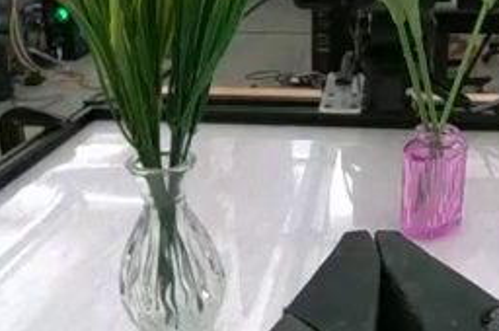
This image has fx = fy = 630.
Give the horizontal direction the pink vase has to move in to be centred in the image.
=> left
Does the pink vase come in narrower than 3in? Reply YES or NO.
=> YES
